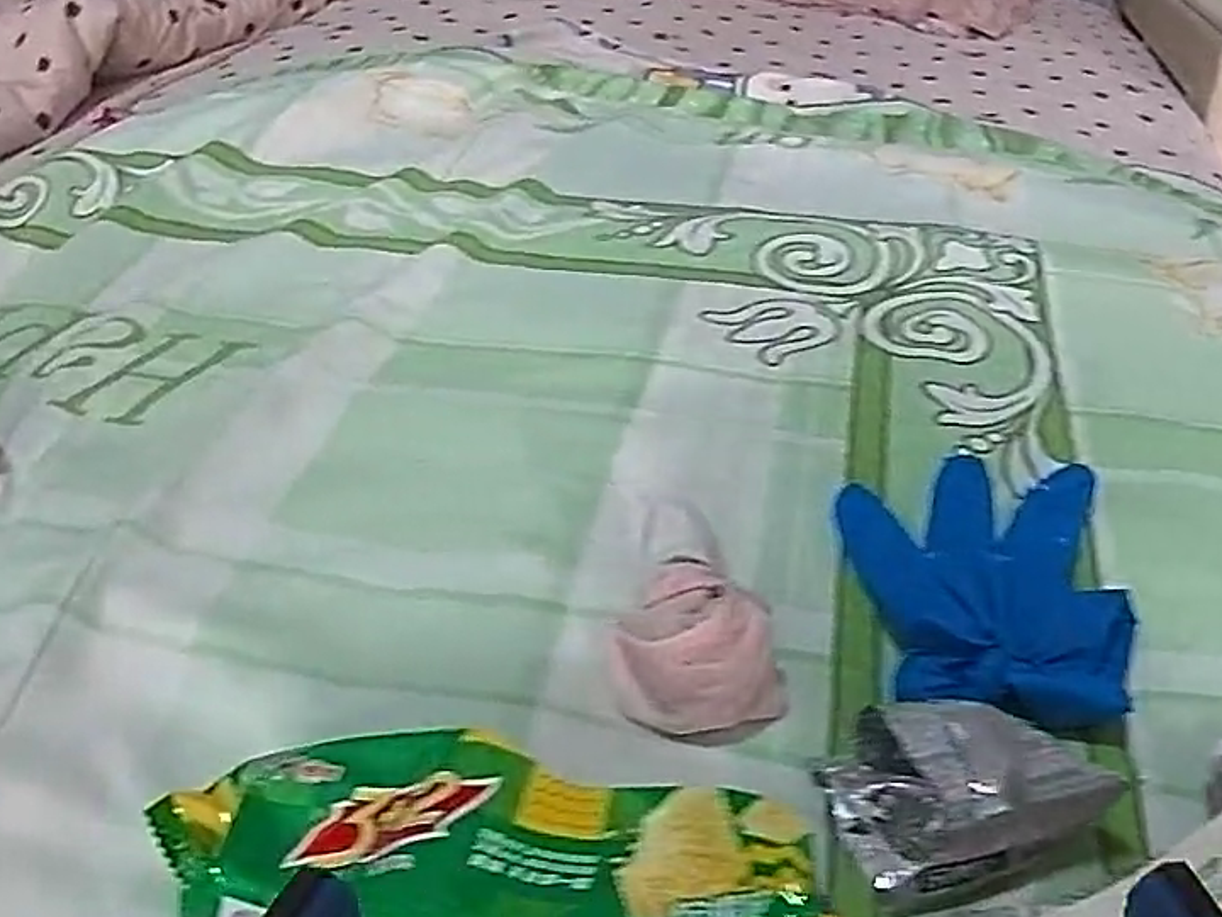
Q: In the camera image, which way does the gripper travel when it goes straight from the pink cloth wad at pixel (x=693, y=651) over to the blue glove at pixel (x=998, y=583): right or left?
A: right
Q: Which side of the image centre has room free of the blue glove at pixel (x=998, y=583), right or left?
A: left
